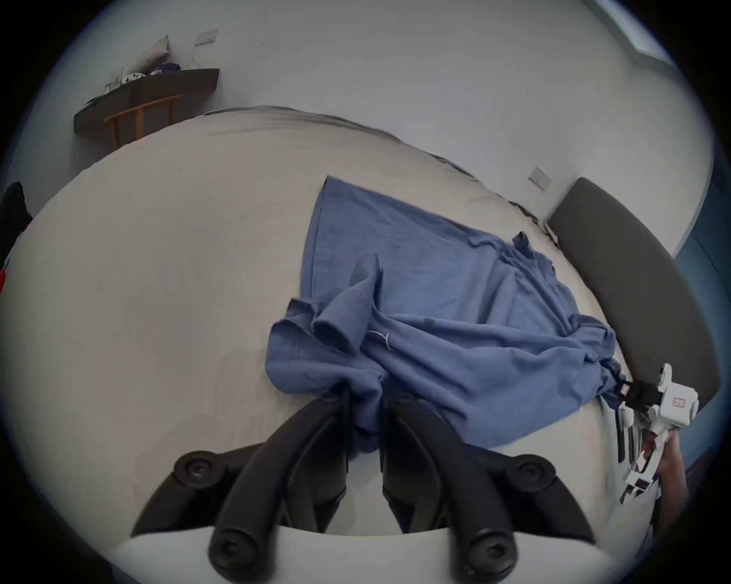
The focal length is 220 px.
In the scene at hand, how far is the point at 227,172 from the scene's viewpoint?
25.4 cm

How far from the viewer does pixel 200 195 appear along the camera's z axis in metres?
0.203

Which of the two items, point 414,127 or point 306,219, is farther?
point 414,127

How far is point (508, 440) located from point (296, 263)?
0.254 metres

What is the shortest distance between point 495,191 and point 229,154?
1348 mm

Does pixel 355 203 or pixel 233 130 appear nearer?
pixel 355 203

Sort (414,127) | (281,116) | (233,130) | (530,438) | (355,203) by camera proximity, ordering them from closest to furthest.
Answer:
(530,438) → (355,203) → (233,130) → (281,116) → (414,127)

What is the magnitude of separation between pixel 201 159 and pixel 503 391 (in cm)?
53.8

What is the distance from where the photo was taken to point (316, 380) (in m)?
0.112

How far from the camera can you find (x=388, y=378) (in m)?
0.136

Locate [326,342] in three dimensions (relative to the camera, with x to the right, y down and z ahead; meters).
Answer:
(-0.024, 0.030, 0.128)

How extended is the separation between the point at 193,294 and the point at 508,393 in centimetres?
27.8

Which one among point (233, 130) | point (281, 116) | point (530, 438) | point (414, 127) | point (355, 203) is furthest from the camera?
point (414, 127)

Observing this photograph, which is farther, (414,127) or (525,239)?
(414,127)

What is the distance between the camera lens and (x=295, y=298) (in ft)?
0.514

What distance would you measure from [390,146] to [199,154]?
2.224ft

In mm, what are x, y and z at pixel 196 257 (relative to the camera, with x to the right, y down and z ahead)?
(-151, -31, 153)

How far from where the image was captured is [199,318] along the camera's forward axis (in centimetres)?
12.6

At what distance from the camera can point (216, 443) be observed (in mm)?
85

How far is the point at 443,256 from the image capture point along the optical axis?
279 millimetres

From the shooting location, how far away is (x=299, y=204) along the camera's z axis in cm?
25.0

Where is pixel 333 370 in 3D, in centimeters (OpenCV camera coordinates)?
(-1.8, 4.3, 11.4)

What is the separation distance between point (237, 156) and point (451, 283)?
412 millimetres
